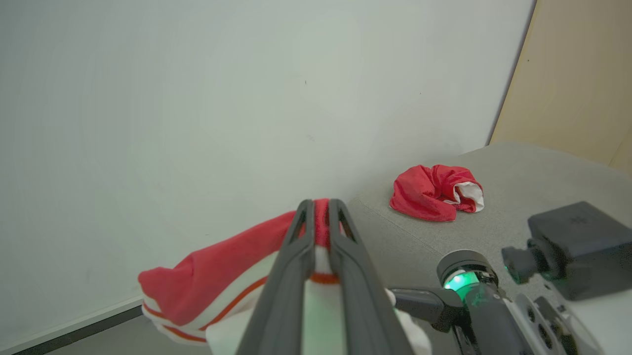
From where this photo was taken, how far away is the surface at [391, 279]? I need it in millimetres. 557mm
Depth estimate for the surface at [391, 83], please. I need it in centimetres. 86.9cm
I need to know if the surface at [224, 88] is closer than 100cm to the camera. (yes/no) yes
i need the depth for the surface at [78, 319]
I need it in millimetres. 569mm
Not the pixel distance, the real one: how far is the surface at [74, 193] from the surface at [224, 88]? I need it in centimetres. 38.9cm
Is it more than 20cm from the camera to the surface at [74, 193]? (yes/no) yes
